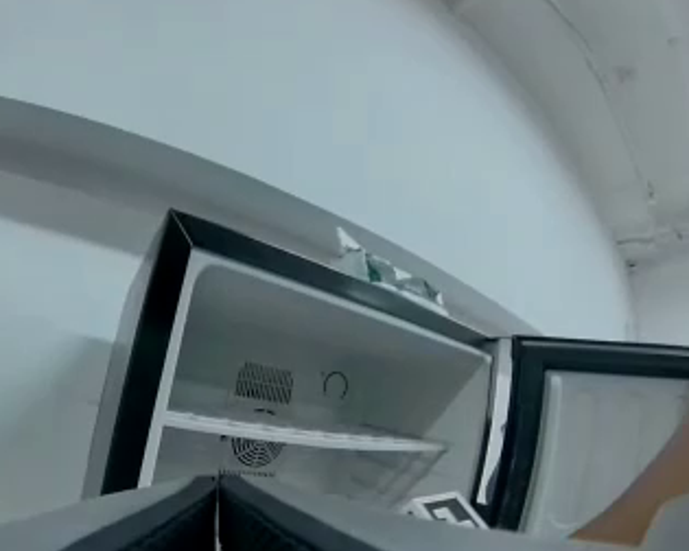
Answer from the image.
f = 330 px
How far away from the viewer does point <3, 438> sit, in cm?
30.2 cm
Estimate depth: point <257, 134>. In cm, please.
57.8 cm
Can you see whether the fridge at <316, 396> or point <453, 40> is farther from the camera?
point <453, 40>
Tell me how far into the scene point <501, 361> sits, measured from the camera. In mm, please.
407 mm
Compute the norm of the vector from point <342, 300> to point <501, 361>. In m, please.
0.253 m
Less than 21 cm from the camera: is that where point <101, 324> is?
no
